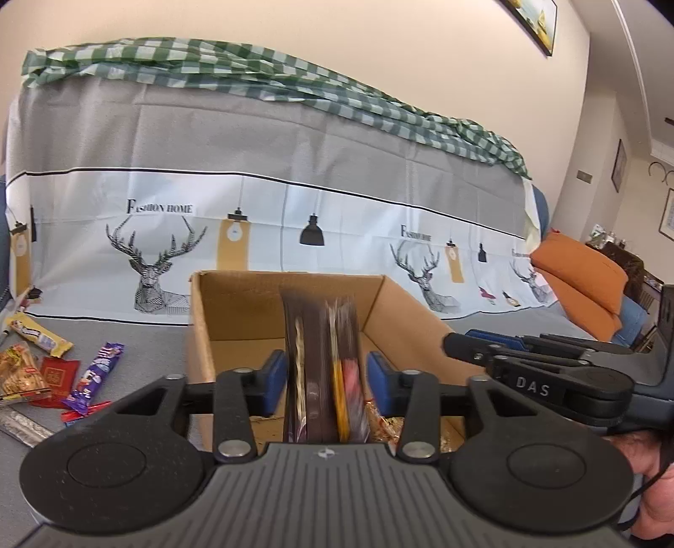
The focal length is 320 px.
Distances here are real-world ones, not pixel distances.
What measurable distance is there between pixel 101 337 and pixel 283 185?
43.4 centimetres

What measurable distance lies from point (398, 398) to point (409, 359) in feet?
1.118

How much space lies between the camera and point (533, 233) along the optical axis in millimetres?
1145

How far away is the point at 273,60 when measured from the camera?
0.616 meters

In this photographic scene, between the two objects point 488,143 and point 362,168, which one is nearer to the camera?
point 362,168

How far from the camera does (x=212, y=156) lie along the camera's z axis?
0.522m

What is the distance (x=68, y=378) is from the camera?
25.8 cm

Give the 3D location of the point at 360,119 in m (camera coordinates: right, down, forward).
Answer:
(0.073, -0.367, 0.643)

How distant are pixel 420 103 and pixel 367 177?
0.425m

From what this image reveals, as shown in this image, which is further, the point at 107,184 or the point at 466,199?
the point at 466,199

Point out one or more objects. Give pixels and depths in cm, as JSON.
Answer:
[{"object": "dark brown snack bar", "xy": [322, 358], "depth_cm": 14.0}]

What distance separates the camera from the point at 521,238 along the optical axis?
3.633ft

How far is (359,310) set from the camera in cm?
47.5

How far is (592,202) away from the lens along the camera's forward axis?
83.23 inches

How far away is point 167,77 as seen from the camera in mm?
418

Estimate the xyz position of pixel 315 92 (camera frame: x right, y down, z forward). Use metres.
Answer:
(-0.027, -0.396, 0.572)

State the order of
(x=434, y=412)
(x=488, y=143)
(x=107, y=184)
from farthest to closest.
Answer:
1. (x=488, y=143)
2. (x=107, y=184)
3. (x=434, y=412)

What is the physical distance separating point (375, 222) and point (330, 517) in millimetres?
708
